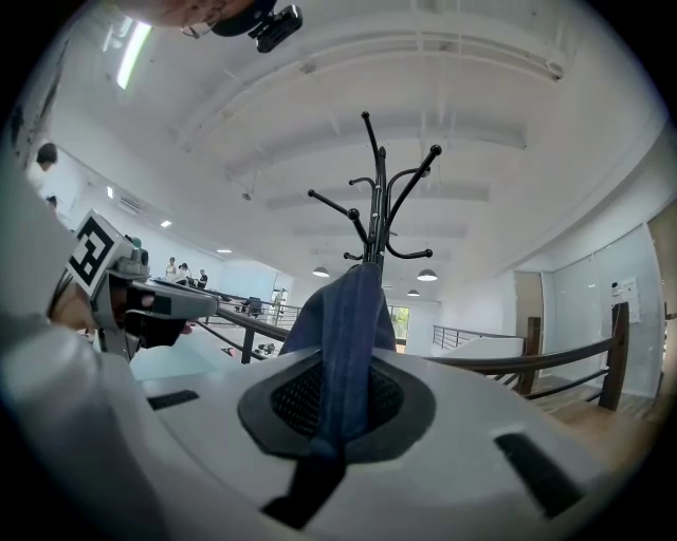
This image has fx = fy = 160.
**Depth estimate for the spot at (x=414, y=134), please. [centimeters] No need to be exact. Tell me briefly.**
Looks like 185 centimeters.

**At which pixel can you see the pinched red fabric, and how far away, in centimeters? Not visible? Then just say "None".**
None

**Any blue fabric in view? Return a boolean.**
True

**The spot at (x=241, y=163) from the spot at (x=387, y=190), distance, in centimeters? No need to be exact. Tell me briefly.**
Approximately 368 centimeters.

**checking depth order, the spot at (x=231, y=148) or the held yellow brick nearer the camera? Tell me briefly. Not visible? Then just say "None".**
None

